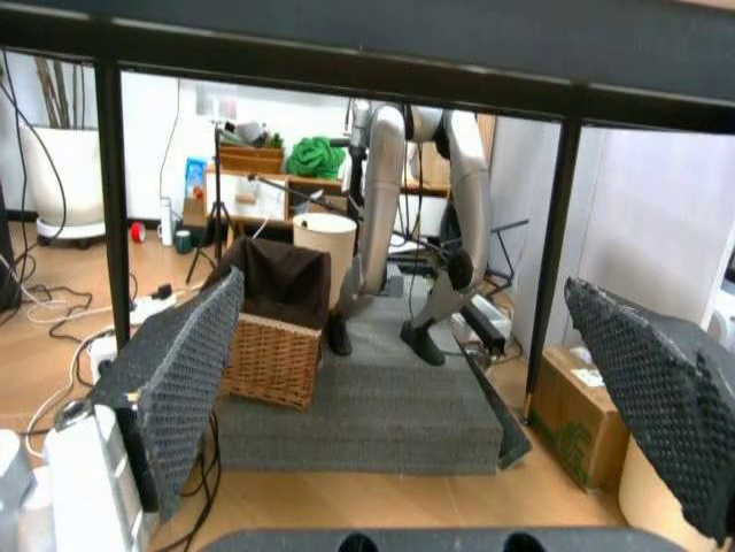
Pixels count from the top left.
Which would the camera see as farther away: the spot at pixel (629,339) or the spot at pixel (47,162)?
spot at pixel (47,162)
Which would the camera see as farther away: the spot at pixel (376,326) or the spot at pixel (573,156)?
spot at pixel (376,326)
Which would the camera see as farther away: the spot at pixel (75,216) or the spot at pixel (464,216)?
spot at pixel (75,216)
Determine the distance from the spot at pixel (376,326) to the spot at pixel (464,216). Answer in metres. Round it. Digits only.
0.5
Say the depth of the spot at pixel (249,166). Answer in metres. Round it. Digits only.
2.2
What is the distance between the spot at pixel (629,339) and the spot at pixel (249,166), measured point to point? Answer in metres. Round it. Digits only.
2.3
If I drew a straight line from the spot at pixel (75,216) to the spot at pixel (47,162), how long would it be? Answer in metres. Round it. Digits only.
0.2
